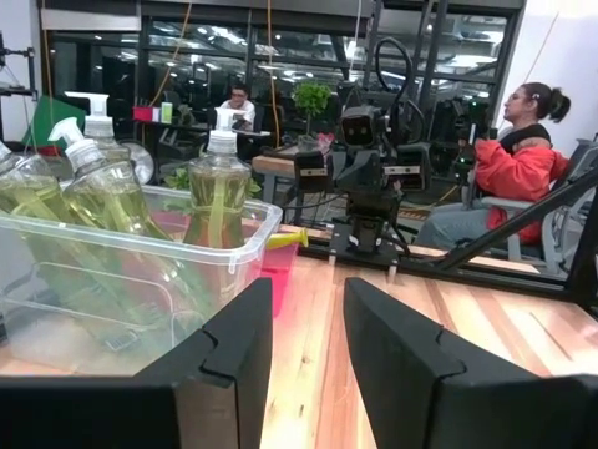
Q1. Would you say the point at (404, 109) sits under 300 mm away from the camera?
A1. No

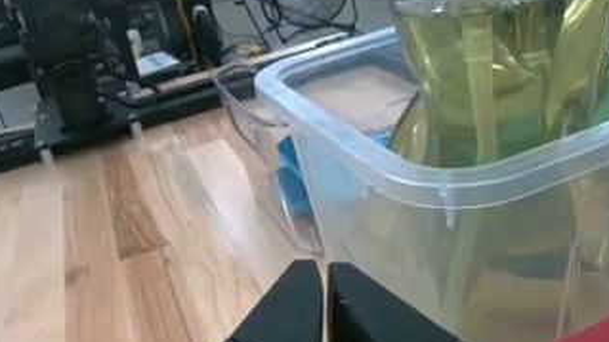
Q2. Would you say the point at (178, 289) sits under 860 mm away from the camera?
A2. Yes

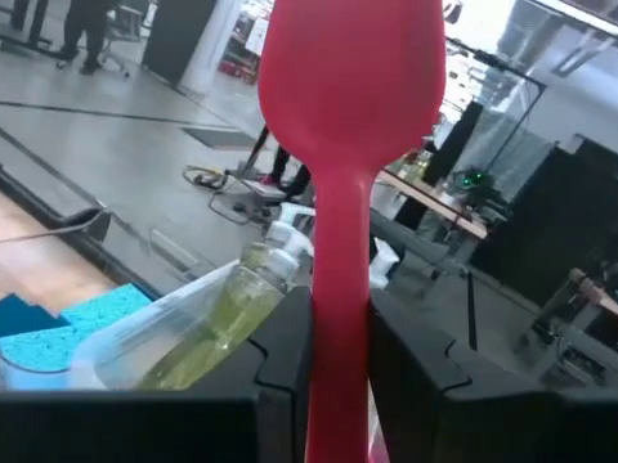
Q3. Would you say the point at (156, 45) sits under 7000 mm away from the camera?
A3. Yes

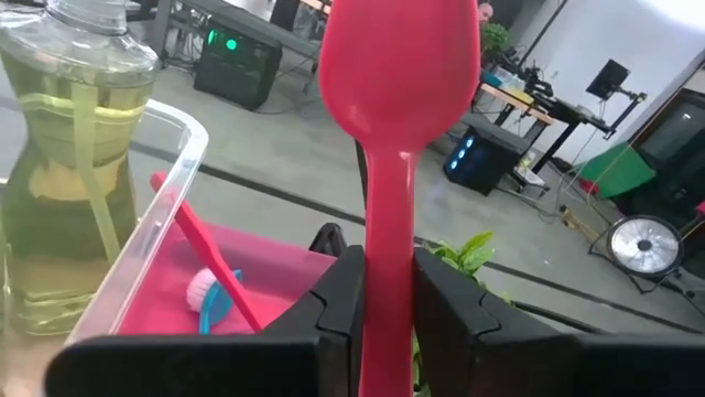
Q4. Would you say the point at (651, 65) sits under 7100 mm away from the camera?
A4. Yes

